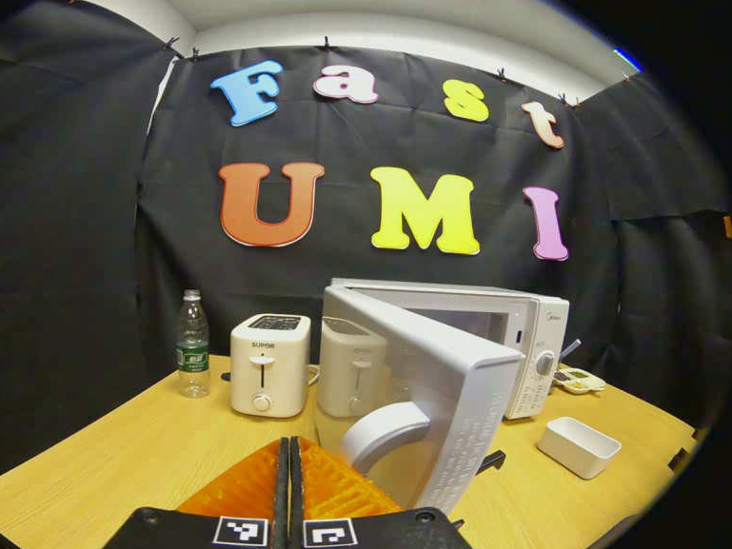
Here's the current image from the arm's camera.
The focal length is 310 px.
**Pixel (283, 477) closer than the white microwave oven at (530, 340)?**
yes

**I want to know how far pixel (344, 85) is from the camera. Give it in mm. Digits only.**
886

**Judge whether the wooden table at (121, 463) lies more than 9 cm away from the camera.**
yes

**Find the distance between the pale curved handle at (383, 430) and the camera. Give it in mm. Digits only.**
125

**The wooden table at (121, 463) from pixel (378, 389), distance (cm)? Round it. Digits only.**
32

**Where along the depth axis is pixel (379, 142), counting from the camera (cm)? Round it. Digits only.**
90

